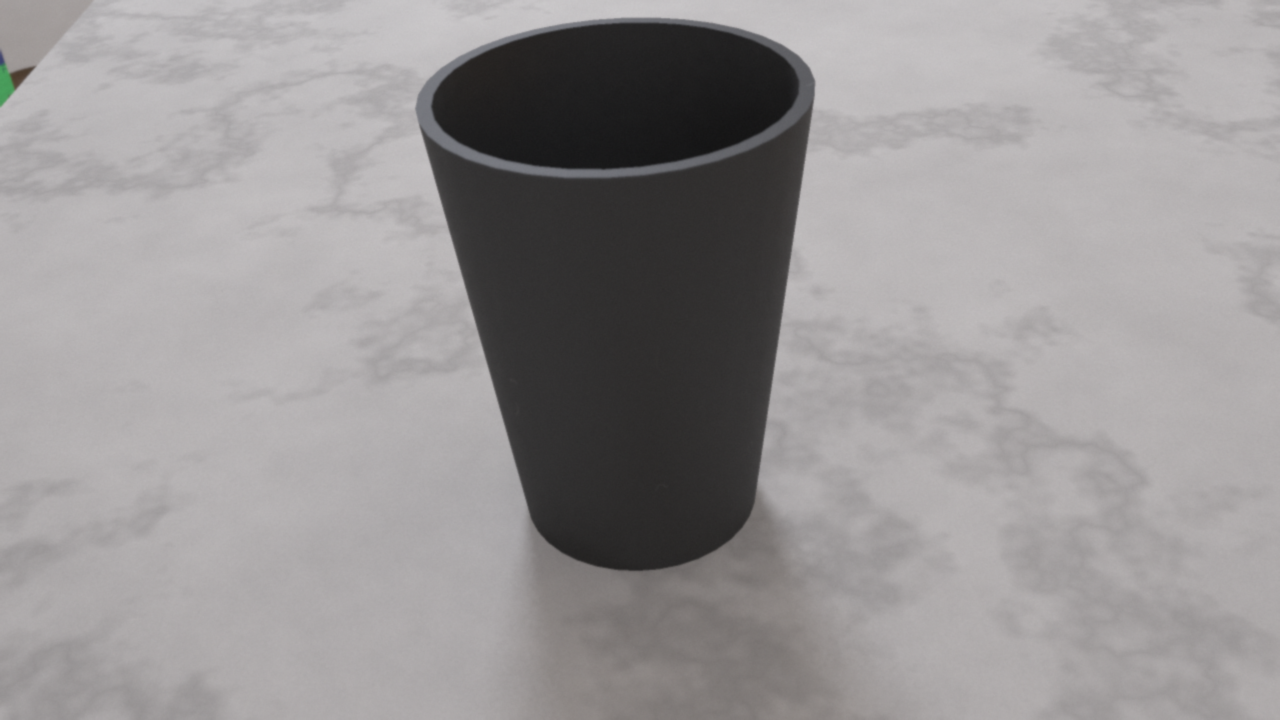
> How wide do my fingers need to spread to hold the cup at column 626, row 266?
65mm
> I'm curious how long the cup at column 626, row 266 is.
116mm
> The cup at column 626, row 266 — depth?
234mm
